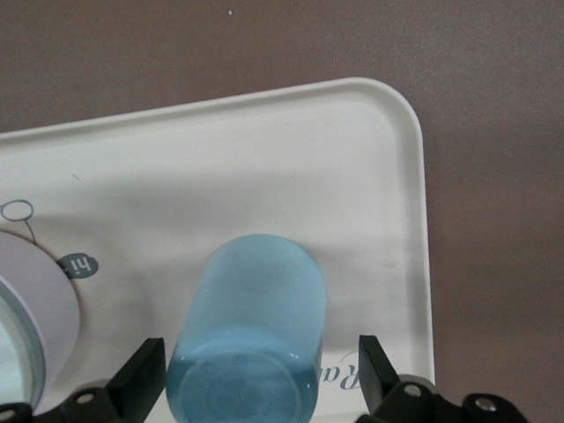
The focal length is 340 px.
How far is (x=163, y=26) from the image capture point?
0.553 ft

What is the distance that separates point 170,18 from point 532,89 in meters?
0.19

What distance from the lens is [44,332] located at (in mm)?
160

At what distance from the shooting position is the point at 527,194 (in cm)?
18.6

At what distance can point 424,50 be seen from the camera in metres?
0.17

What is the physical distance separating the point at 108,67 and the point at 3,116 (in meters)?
0.06

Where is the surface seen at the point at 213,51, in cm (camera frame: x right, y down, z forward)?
(-3.6, -8.2, 17.1)

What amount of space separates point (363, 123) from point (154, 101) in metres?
0.11

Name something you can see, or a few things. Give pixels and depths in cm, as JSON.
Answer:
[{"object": "beige tray", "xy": [388, 159], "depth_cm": 18.0}, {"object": "light blue cup", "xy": [250, 326], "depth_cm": 11.6}]

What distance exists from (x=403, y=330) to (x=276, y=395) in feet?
0.38

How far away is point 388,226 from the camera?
18.8 centimetres

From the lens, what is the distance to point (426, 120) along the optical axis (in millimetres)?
177

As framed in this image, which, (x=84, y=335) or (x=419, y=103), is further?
(x=84, y=335)

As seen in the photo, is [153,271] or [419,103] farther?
[153,271]

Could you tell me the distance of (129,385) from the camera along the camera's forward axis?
11.6cm

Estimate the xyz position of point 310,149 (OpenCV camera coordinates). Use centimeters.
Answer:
(1.4, -3.5, 18.0)

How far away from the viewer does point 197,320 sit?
128 mm
